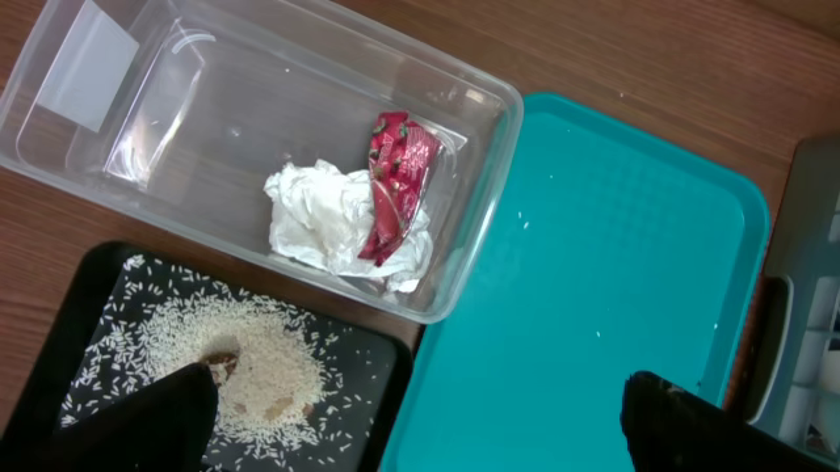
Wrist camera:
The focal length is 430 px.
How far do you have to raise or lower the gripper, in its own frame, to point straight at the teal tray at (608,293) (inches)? down 6.4
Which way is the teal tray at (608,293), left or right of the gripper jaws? right
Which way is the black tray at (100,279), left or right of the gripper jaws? left
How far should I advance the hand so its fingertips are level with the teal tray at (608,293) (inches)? 11.1
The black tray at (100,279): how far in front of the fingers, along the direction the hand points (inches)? 9.0
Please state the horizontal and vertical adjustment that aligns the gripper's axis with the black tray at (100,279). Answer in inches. left 10.5, down 4.5
